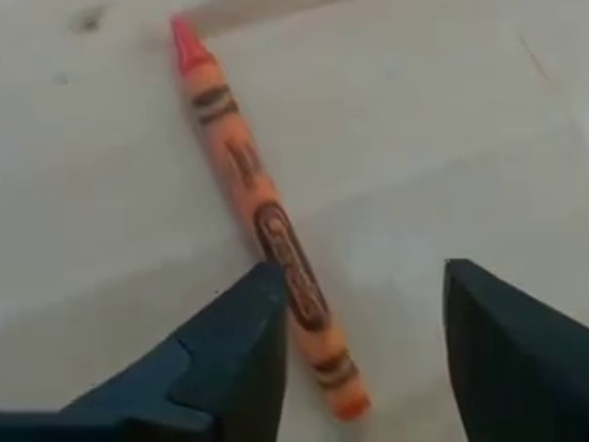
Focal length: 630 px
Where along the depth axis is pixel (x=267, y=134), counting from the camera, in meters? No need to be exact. About 0.14m.
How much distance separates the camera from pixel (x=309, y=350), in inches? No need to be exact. Maybe 5in.
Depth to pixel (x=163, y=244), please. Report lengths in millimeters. 133mm from the camera.
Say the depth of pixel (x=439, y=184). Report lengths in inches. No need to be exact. Maybe 6in.
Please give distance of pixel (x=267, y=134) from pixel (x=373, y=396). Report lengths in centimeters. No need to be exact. Around 6cm.
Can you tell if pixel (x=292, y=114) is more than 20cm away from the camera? no
